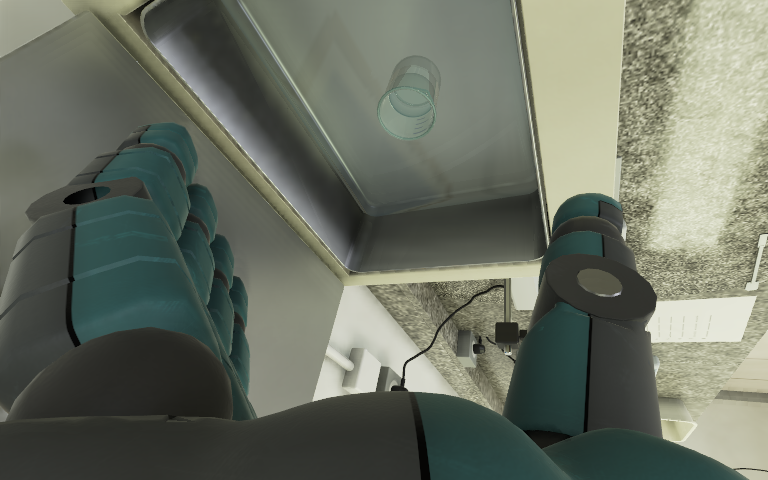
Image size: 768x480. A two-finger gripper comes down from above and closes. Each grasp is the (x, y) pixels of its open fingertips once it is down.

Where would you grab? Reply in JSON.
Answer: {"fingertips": [[373, 85], [449, 108]]}

